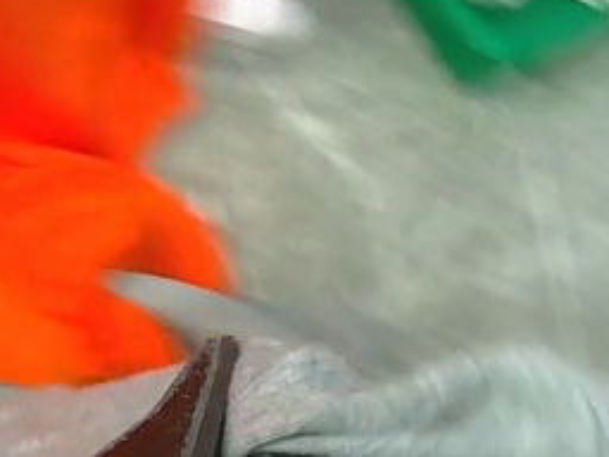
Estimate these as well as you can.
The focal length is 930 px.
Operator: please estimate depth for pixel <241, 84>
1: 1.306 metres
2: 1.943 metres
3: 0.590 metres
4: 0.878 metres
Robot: 3
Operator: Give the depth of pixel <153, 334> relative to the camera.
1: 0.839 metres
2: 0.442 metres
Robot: 2
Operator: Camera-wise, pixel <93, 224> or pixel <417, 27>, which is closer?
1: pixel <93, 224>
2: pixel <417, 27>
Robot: 1
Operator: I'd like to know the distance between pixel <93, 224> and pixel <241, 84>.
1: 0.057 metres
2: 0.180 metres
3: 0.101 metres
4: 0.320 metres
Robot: 2
